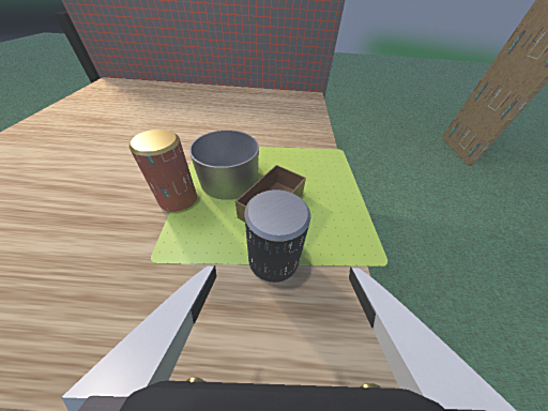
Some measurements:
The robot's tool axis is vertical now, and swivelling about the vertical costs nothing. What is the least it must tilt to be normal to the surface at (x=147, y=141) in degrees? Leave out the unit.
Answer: 0
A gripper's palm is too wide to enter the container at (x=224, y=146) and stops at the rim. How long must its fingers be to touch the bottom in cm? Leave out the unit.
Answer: 7
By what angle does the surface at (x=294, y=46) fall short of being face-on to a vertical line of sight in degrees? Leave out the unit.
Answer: 90
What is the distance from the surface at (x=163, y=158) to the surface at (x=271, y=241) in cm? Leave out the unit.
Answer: 19
